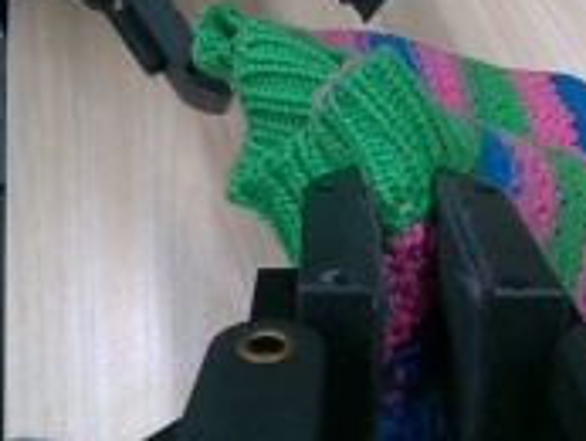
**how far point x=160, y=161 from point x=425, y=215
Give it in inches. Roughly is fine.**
7 in

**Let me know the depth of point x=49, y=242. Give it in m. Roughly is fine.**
Its depth is about 0.25 m.

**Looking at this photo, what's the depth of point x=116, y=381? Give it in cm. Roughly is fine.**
22 cm.

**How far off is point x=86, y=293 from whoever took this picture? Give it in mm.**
241 mm.

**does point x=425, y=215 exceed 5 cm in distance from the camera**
yep

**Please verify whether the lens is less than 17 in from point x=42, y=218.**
yep

